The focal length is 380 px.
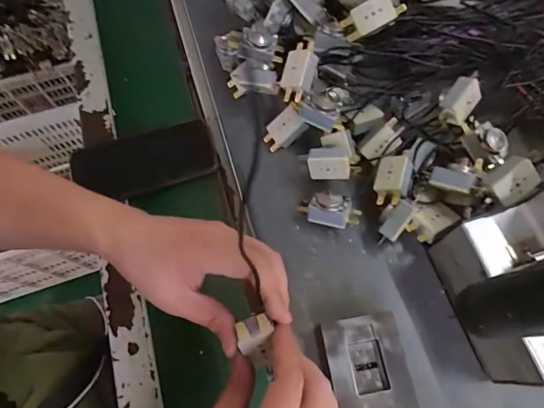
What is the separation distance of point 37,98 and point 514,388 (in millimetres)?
1191

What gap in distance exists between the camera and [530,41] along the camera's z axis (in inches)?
15.54

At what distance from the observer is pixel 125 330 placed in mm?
379

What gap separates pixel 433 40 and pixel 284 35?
0.157 meters

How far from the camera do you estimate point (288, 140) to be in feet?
1.329

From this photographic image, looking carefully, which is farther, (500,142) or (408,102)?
(408,102)

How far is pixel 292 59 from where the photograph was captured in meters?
0.382

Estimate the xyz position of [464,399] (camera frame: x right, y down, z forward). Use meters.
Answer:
(0.167, 0.170, 0.332)

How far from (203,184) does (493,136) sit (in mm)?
300

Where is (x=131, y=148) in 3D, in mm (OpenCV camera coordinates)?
(-163, -65, 446)

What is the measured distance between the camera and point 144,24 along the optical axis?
921mm

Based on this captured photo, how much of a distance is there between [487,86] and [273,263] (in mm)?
302

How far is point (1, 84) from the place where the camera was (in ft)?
3.146

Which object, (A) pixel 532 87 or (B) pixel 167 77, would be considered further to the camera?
(B) pixel 167 77

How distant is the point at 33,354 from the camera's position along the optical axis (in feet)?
1.196

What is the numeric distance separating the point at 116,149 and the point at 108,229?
0.184 meters

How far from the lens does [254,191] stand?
1.381ft

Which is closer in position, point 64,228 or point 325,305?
point 64,228

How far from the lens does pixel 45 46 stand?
91.4 cm

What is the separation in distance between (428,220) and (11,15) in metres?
1.007

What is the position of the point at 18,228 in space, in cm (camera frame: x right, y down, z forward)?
(-20.4, 2.0, 30.9)

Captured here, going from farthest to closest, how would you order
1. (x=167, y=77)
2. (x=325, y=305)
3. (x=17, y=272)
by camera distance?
(x=167, y=77), (x=17, y=272), (x=325, y=305)

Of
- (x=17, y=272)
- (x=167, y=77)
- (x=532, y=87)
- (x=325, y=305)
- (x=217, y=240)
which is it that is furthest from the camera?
(x=167, y=77)
